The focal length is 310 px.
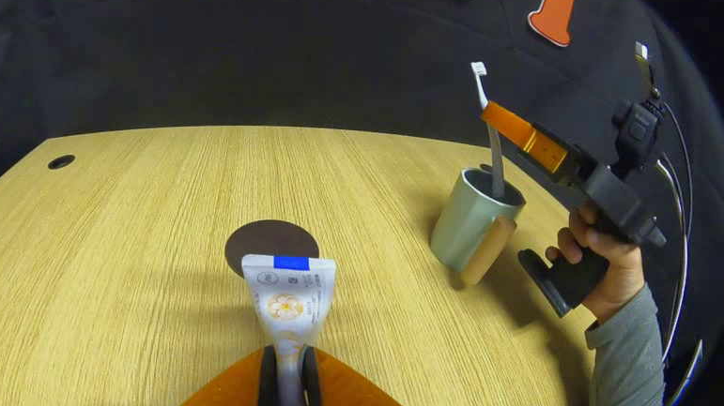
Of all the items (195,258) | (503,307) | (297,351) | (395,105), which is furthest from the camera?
(395,105)

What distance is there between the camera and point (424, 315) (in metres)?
0.264

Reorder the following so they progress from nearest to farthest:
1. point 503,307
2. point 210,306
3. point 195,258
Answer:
point 210,306 → point 195,258 → point 503,307

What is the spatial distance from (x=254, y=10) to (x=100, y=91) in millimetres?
334

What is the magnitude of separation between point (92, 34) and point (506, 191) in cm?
69.3

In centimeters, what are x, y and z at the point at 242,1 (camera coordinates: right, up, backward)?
(-16.3, 38.6, -36.1)

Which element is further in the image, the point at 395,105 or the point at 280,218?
the point at 395,105

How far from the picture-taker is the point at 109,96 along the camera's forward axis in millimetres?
383

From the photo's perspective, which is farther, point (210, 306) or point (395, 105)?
point (395, 105)

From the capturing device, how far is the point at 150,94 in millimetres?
422

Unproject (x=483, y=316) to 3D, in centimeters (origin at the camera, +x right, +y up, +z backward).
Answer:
(13.5, -12.9, -28.1)

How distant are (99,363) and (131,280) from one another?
10.0 cm

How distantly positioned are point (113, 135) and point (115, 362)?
548mm

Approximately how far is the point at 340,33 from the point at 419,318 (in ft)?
1.677

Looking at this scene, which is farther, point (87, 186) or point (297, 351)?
point (87, 186)

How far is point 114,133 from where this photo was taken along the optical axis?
0.456 metres

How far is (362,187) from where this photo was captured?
0.447 m

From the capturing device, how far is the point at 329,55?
1.607 feet

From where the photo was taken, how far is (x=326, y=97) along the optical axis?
558 millimetres

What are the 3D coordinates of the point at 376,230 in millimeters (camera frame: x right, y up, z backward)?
(18, -37, -363)

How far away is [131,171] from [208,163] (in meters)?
0.128

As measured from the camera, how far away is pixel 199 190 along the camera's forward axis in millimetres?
356

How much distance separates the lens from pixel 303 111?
0.564 meters
